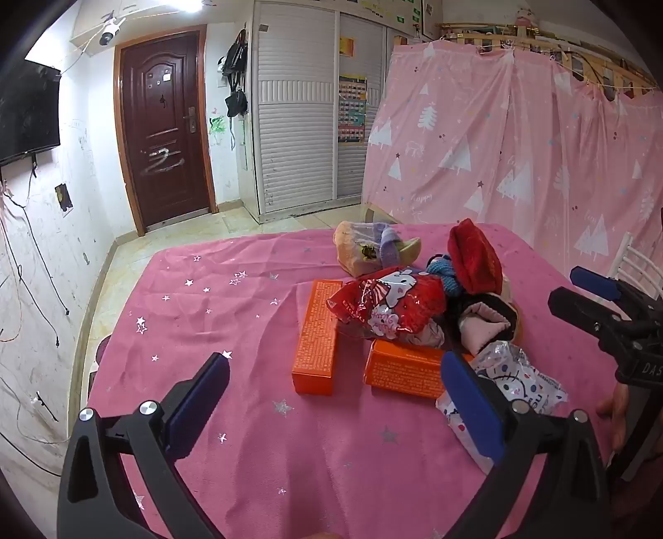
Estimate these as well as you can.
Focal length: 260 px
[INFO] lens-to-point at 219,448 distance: 11 centimetres
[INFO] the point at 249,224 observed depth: 213 centimetres
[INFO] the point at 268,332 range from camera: 19 centimetres
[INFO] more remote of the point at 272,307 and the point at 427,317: the point at 272,307
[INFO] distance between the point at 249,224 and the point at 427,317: 221 centimetres
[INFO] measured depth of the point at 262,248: 30 centimetres
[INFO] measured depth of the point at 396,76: 130 centimetres
